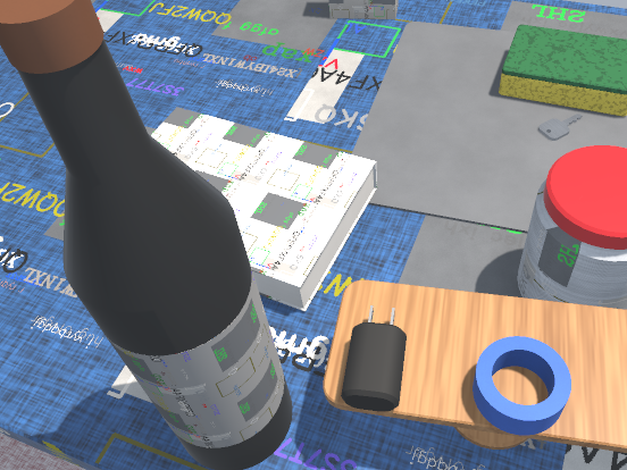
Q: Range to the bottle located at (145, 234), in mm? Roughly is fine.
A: 245 mm
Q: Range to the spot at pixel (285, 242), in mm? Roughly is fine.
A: 470 mm
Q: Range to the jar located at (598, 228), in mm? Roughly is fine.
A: 358 mm
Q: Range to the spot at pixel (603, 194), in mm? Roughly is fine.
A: 374 mm
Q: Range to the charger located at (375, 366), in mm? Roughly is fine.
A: 341 mm
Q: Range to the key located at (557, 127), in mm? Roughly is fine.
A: 557 mm
